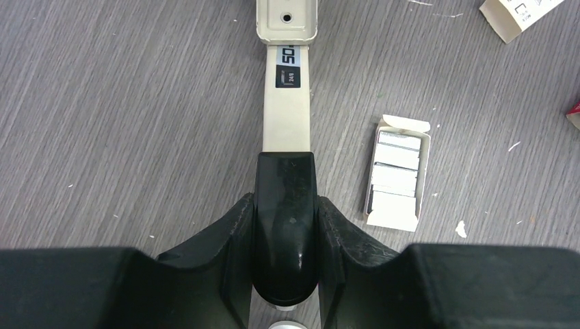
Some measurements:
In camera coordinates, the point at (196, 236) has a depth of 3.6 in.
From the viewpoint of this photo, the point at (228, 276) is 3.3 in away.
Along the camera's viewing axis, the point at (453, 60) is 7.7 in out.
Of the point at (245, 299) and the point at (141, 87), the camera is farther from the point at (141, 87).
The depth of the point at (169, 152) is 7.6 in.
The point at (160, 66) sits 7.7 in from the camera.
